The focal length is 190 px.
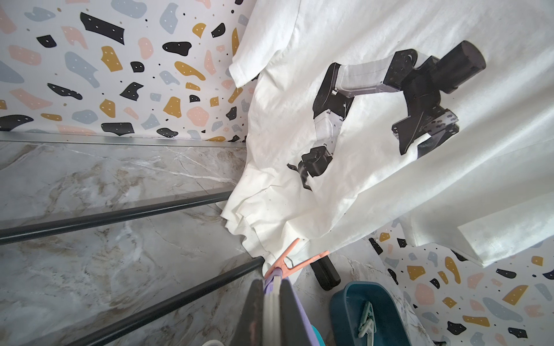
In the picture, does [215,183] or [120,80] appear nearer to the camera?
[120,80]

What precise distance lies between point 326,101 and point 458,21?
150 millimetres

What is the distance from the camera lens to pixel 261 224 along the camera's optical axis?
44.7 cm

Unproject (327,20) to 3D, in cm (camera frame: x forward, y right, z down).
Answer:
(25.9, 7.3, -20.1)

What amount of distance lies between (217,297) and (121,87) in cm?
40.8

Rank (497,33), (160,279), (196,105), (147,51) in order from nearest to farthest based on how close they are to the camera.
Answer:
1. (497,33)
2. (160,279)
3. (147,51)
4. (196,105)

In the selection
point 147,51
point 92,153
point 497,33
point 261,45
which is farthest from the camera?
point 92,153

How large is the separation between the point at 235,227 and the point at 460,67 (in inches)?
16.12

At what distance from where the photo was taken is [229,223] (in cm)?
41.7

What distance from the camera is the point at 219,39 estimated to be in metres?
0.384

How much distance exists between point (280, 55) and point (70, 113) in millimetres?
399

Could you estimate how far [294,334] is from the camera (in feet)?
0.201

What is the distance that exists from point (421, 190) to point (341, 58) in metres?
0.195

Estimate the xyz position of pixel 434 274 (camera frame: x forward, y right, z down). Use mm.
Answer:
(568, 472, 259)

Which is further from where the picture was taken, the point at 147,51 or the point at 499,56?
the point at 147,51

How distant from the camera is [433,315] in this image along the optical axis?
571 millimetres

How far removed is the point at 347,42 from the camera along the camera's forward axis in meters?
0.257

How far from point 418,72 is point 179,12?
0.371 metres

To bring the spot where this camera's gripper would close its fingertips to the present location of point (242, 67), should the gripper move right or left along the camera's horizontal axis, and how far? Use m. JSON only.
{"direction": "left", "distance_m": 0.049}

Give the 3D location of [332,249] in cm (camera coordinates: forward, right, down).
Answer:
(38.8, 11.7, 13.0)

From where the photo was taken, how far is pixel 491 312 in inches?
19.08

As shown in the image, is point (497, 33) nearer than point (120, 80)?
Yes

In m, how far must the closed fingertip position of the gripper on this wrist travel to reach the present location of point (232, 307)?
0.312

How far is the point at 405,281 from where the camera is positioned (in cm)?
62.2

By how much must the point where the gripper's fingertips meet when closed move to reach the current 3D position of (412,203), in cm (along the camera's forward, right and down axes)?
(17.0, 18.9, -2.1)

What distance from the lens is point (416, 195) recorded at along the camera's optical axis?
25.9 centimetres

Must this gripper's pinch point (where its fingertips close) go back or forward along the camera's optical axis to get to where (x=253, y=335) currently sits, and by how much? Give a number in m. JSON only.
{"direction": "back", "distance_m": 0.035}
